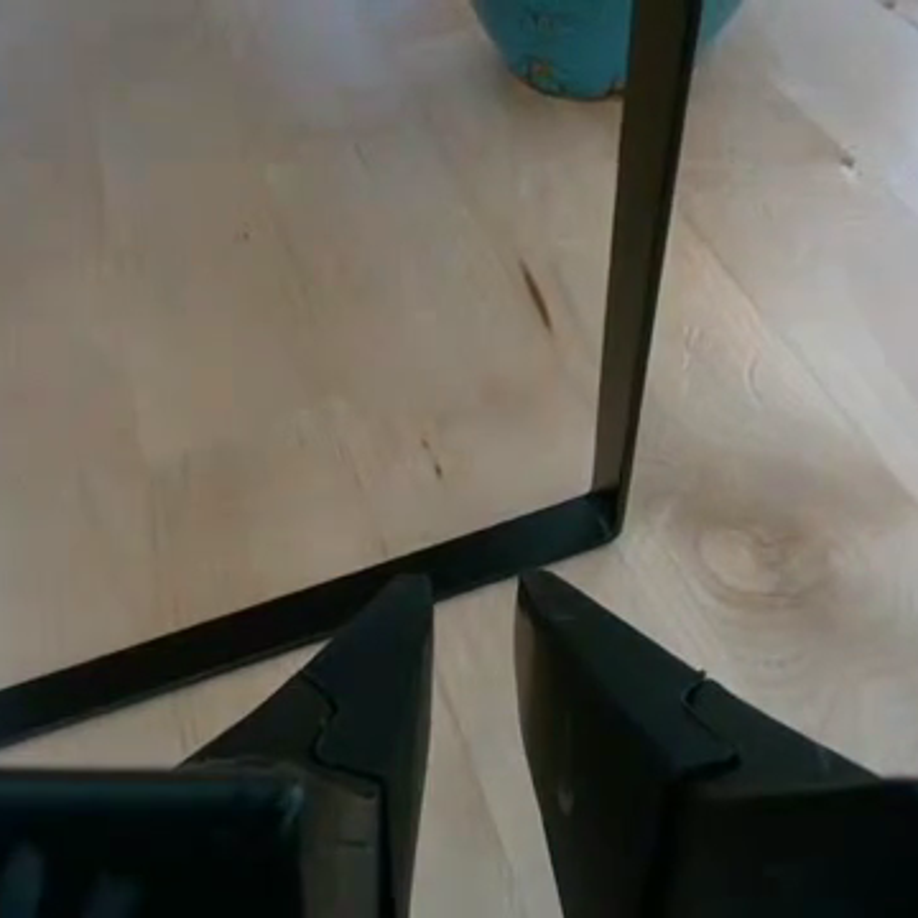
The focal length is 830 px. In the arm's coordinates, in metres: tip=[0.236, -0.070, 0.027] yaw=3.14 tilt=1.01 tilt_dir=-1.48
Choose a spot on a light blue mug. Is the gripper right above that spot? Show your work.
Light blue mug: at (552, 54)
Spot straight below the gripper: (496, 719)
Gap right in the picture ~ 0.029 m
Gap up in the picture ~ 0.175 m
Picture right, in the arm's axes = (cos(yaw), sin(yaw)) = (cos(3.14), sin(3.14)) = (-1.000, 0.002)
Picture up, in the arm's axes = (-sin(yaw), cos(yaw)) = (-0.002, -1.000)
Move = gap right * picture right + gap up * picture up = 0.029 * (-1.000, 0.002) + 0.175 * (-0.002, -1.000) = (-0.029, -0.175) m
Goal = tip + move = (0.236, -0.070) + (-0.029, -0.175) = (0.207, -0.245) m
Distance to move = sqrt((-0.029)**2 + (-0.175)**2) = 0.177 m
Lined up (within 0.02 m)? 0.177 >= 0.02, so no
